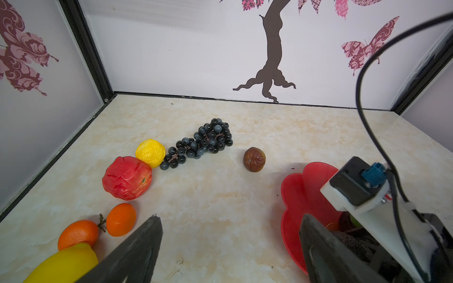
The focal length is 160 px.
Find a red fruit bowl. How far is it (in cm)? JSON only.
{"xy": [304, 199], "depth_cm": 31.4}
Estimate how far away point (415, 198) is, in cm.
36.3
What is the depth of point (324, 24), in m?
0.513
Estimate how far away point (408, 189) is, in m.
0.381
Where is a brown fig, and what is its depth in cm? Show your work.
Location: (253, 156)
Endpoints: (243, 156), (264, 163)
Size in the image = √((264 - 243)² + (163 - 156)²) = 22 px
True size ≈ 4.8 cm
Distance = focal length · true size / size in the image = 160 · 4.8 / 22 = 34.9 cm
